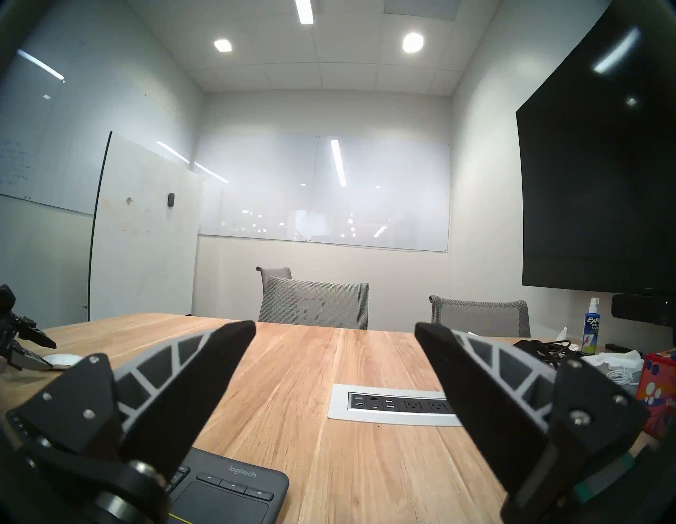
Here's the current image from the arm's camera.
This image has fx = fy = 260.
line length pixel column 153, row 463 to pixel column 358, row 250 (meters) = 2.7
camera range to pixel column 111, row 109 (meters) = 1.7
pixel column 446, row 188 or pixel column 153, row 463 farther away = pixel column 446, row 188
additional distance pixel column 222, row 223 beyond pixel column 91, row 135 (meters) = 1.3
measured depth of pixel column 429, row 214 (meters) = 2.7
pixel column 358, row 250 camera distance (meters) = 2.8
